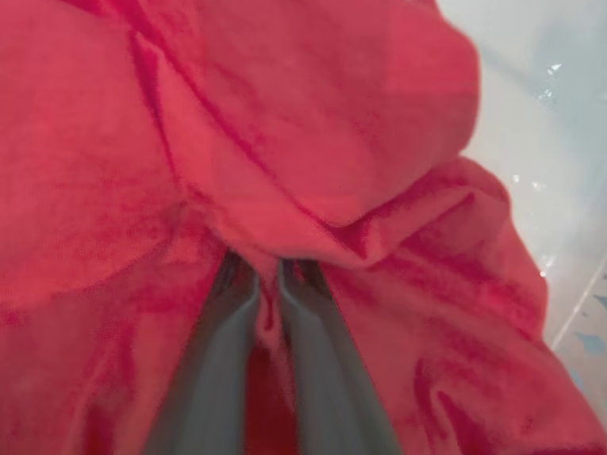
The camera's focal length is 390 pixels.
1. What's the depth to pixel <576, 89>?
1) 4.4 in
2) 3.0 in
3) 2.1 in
1
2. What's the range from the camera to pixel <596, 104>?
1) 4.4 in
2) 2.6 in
1
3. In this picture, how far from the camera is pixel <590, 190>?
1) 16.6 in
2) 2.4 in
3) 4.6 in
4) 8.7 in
3
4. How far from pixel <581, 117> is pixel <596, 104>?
0.2 in
